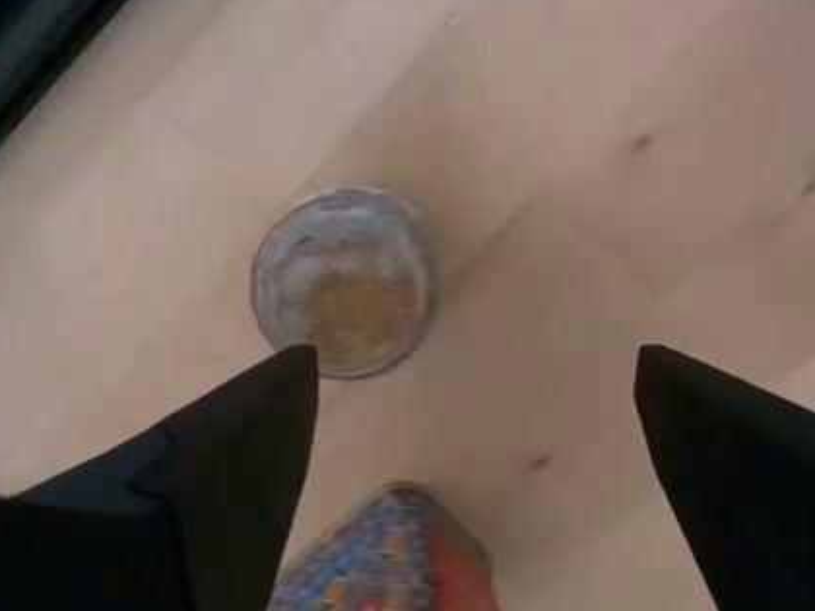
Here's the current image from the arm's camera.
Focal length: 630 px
the small round jar ahead of fingertips along the gripper's pointing direction: 1.4 cm
the small round jar sideways correction: 2.4 cm left
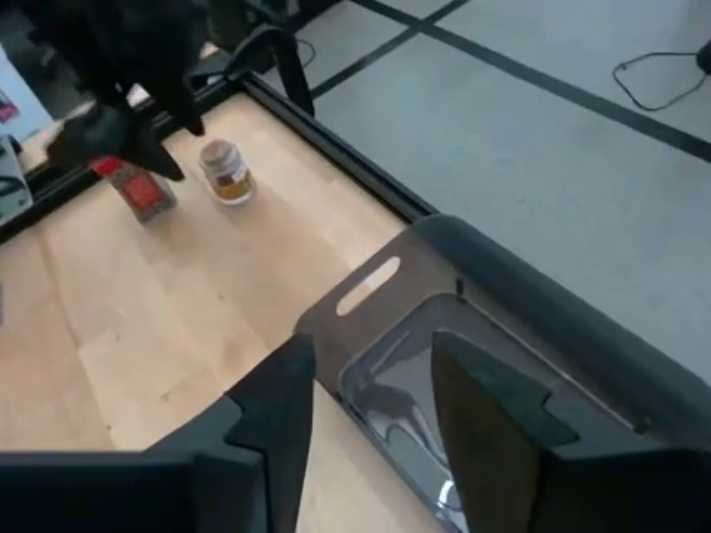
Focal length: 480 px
the dark grey bin at column 547, row 341 ahead of fingertips along the gripper's pointing direction: 18.5 cm
the dark grey bin at column 547, row 341 sideways correction: 13.7 cm right
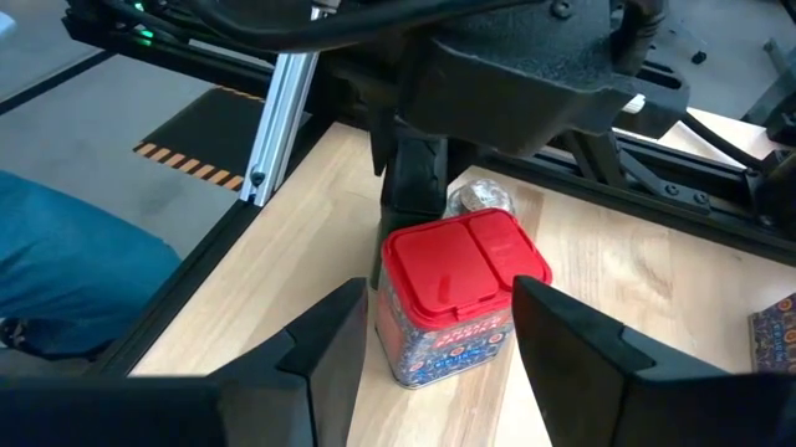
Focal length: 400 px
the red-topped box at column 459, row 292 ahead of fingertips along the gripper's pointing direction: 4.3 cm
the red-topped box at column 459, row 292 sideways correction: 1.3 cm right
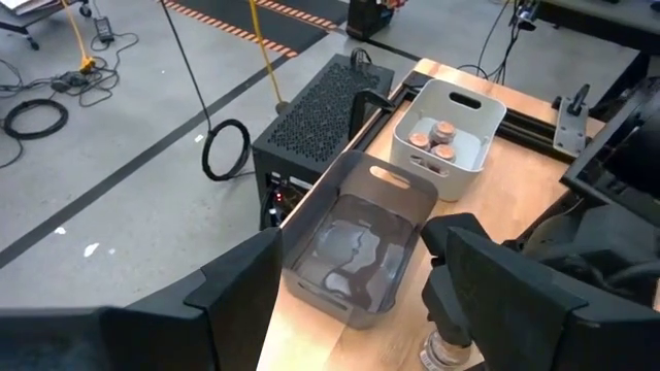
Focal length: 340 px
the dark grey bin at column 356, row 242 ahead of fingertips along the gripper's pointing direction: 30.8 cm
